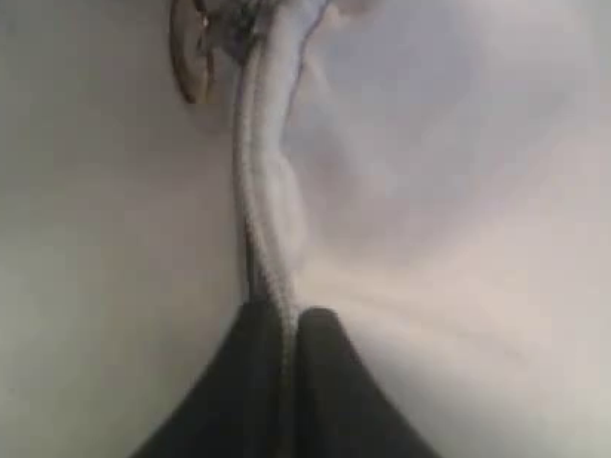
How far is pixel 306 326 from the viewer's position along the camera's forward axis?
0.109 meters

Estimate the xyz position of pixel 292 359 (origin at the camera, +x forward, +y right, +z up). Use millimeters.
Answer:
(105, -2, -18)

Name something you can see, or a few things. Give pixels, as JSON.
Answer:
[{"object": "grey zipper piping", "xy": [252, 184]}]

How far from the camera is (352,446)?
0.080m

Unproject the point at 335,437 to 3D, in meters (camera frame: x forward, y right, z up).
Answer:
(0.082, 0.003, -0.022)

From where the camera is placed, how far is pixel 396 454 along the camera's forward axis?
7.9cm

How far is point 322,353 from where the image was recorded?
100 millimetres

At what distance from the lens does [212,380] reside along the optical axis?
0.305ft

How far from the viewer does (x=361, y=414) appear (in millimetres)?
87

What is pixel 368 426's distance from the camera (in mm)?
84

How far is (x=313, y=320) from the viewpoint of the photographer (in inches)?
4.36
